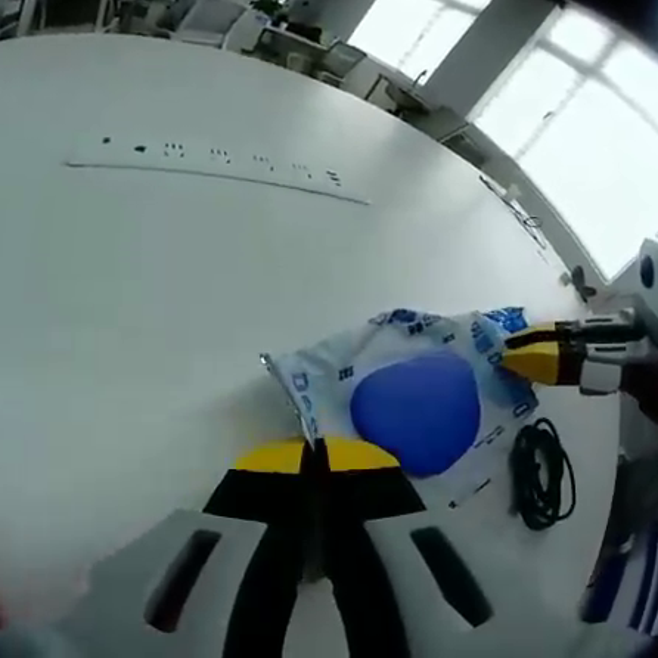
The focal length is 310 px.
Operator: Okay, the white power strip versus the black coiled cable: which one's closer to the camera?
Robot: Of the white power strip and the black coiled cable, the shallower in depth is the white power strip.
